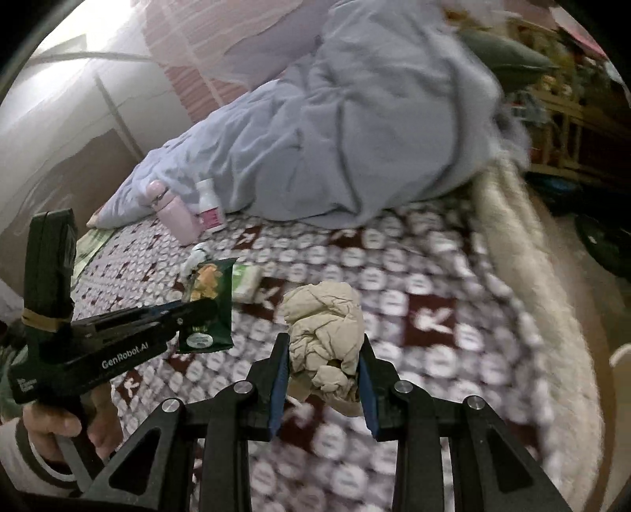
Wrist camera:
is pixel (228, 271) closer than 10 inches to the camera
Yep

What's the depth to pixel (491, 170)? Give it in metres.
0.193

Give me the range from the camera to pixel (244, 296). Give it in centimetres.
28.7

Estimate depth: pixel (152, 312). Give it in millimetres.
166

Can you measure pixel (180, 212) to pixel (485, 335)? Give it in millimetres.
548

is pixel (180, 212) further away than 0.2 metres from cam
Yep

